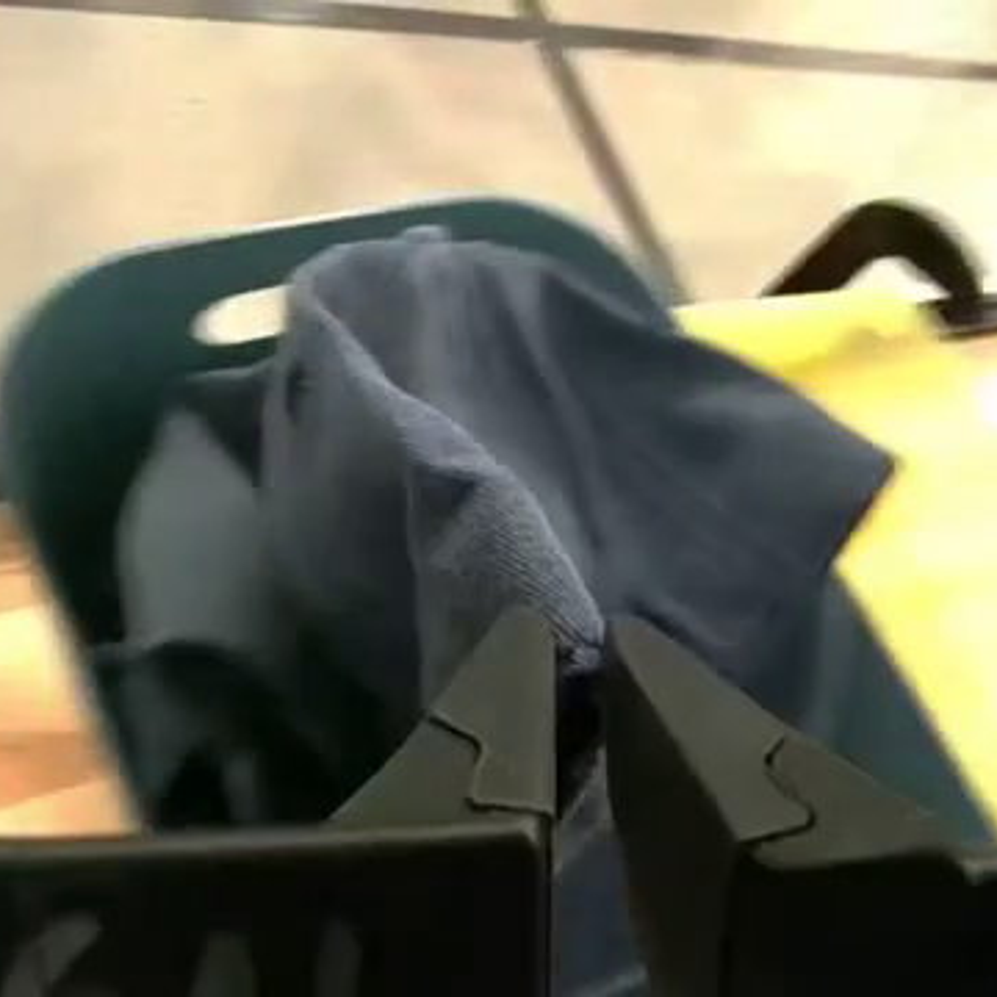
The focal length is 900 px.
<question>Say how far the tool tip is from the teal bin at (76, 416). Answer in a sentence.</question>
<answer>It measures 16.2 cm.</answer>
